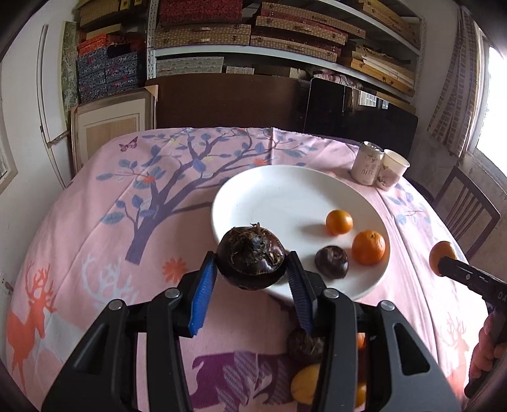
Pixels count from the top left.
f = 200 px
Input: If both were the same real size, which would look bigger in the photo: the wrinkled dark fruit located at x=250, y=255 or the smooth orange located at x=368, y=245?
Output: the wrinkled dark fruit
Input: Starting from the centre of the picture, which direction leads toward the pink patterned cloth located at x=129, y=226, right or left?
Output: left
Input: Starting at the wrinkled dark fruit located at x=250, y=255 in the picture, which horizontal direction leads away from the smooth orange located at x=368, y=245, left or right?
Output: left
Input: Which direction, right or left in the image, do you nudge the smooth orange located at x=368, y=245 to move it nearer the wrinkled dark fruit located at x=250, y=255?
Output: left
